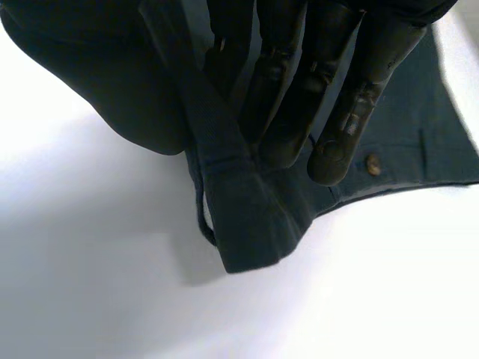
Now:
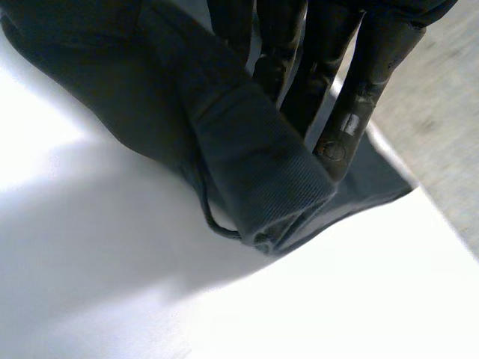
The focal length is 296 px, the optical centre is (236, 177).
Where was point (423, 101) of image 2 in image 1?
out of view
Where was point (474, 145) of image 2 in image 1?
out of view
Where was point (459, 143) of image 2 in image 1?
out of view
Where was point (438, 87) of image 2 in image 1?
out of view
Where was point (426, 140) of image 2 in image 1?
out of view
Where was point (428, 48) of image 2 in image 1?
out of view
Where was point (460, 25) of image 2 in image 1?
out of view
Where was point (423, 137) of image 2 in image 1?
out of view
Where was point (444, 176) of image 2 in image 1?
out of view
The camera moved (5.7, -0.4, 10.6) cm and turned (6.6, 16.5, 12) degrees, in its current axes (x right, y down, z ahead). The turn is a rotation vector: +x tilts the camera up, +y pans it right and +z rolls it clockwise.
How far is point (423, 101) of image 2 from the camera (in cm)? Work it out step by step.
Same point in image 1: out of view, so can't triangulate
Depth by eye ≈ 52.2 cm
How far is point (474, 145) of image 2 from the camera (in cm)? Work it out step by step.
Same point in image 1: out of view, so can't triangulate
Depth by eye ≈ 49.1 cm
